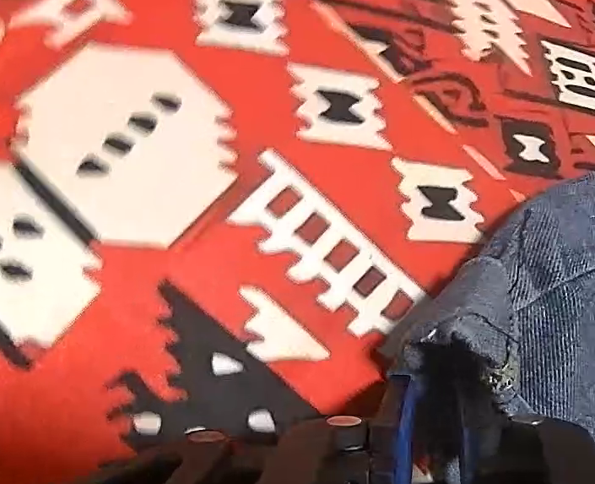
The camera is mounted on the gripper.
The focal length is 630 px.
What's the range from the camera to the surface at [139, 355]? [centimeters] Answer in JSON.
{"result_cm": 14.8}

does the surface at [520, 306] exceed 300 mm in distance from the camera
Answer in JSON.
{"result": false}

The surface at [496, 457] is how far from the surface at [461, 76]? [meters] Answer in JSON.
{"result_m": 0.150}

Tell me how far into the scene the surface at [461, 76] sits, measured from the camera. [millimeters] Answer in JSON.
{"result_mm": 210}

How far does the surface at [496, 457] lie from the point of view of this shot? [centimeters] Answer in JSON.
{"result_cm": 9.6}

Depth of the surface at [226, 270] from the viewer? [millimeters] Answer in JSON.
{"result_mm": 162}

